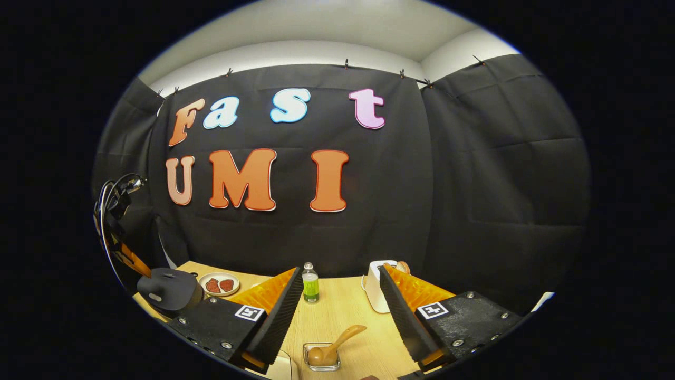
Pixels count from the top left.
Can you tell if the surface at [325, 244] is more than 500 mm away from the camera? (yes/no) Yes.
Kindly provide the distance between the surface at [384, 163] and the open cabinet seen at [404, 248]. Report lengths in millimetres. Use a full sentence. I can't find the open cabinet in this picture.
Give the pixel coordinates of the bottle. [310, 284]
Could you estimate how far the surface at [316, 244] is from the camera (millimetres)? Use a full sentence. The distance between the lens and the surface at [316, 244] is 741 mm.
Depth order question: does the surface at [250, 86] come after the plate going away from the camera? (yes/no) Yes.
